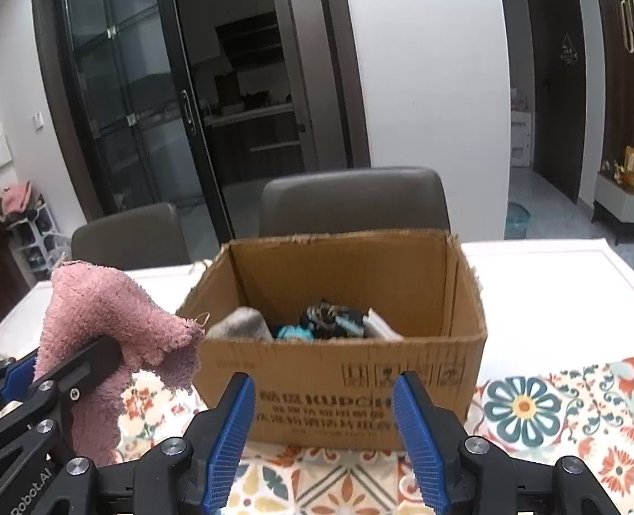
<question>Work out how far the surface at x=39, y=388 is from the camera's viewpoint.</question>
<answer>8.9 centimeters</answer>
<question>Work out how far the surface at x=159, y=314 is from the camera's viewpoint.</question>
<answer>14.3 centimeters</answer>
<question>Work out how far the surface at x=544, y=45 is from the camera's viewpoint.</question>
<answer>220.3 centimeters</answer>
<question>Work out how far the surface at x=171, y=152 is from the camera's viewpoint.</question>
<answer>151.9 centimeters</answer>
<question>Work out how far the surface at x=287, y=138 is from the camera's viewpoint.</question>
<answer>321.4 centimeters</answer>
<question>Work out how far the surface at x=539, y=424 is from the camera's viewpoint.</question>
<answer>25.7 centimeters</answer>
